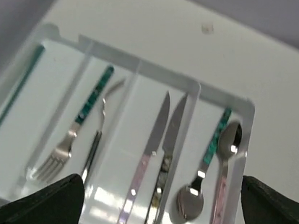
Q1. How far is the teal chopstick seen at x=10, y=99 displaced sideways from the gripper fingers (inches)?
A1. 8.9 in to the left.

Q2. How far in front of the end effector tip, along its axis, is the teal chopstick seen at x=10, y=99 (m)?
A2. About 0.224 m.

